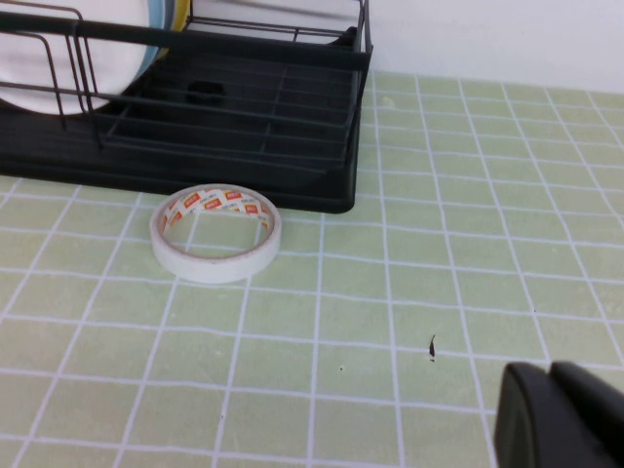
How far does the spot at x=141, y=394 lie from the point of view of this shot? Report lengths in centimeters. Roughly 33.4 cm
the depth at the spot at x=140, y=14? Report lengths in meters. Roughly 0.490 m
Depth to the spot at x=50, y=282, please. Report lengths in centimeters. Roughly 38.2 cm
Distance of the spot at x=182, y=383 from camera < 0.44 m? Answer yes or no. Yes
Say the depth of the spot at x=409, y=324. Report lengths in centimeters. Roughly 39.3 cm
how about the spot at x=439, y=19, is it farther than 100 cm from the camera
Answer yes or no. No
